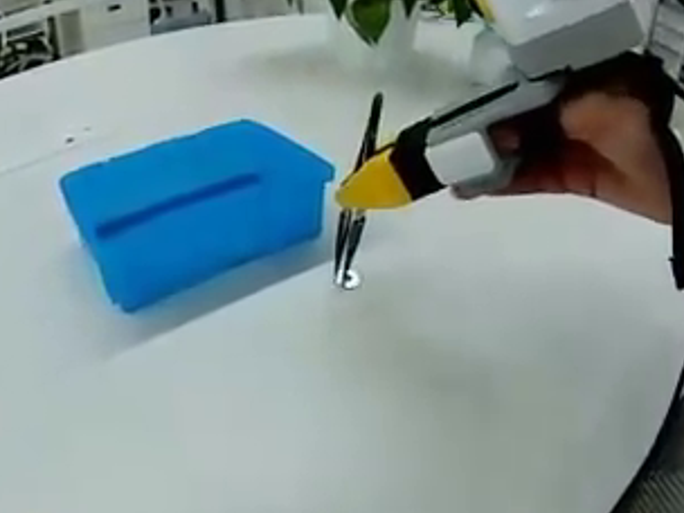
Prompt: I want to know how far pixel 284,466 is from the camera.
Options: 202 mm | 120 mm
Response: 202 mm

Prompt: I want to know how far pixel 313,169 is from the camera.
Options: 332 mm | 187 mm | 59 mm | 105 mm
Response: 332 mm

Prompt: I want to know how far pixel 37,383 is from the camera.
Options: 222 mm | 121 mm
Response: 222 mm

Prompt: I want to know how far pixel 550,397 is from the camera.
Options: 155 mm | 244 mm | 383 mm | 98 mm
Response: 244 mm

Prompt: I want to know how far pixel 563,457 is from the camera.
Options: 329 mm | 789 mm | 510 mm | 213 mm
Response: 213 mm

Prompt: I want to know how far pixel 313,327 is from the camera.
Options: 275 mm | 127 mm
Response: 275 mm

